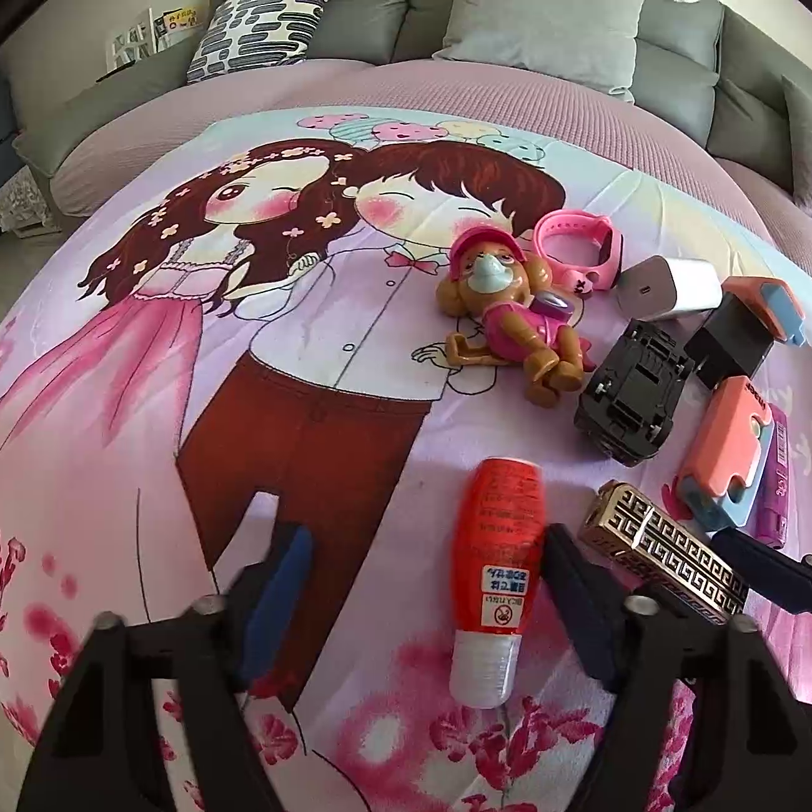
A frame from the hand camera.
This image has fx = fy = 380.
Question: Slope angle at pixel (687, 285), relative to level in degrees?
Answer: 36°

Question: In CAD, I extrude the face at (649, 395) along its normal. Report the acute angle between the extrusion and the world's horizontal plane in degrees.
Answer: 84°

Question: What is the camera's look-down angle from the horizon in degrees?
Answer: 60°

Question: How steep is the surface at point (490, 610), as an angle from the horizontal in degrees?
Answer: 12°

